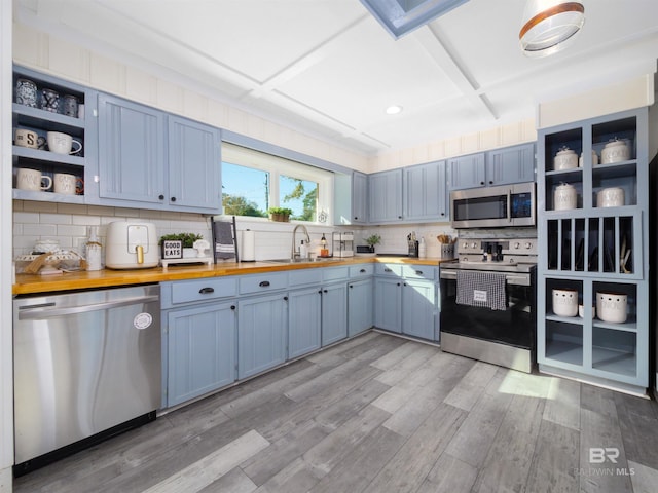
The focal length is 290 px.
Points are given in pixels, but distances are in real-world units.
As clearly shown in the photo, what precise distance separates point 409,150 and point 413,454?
3.55 meters

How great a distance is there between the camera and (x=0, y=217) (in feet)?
4.09

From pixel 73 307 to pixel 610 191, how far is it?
3.65 m

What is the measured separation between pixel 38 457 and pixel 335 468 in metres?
1.47

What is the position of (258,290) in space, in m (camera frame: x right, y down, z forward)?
(-0.56, 0.35, 2.29)

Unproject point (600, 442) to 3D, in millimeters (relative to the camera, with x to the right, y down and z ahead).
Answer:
(1513, 1089, 1586)

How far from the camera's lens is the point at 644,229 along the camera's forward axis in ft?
6.77

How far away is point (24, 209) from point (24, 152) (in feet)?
1.28

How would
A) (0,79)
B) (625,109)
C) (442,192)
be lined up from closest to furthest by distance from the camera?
(0,79) < (625,109) < (442,192)

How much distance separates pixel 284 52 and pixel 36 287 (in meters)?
2.04

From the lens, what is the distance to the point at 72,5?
166 cm

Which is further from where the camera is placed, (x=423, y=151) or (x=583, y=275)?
(x=423, y=151)

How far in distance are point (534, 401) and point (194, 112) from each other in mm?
3490

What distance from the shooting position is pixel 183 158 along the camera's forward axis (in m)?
2.32

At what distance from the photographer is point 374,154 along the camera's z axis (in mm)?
4359

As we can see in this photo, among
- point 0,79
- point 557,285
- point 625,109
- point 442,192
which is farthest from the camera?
point 442,192

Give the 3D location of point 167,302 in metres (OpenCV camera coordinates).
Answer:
(-1.02, 0.35, 1.80)

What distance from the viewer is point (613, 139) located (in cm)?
238

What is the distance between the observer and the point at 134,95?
214 cm

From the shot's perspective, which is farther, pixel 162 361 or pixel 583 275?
pixel 583 275

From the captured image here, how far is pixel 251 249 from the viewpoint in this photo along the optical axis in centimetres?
282

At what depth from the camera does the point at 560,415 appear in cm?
184
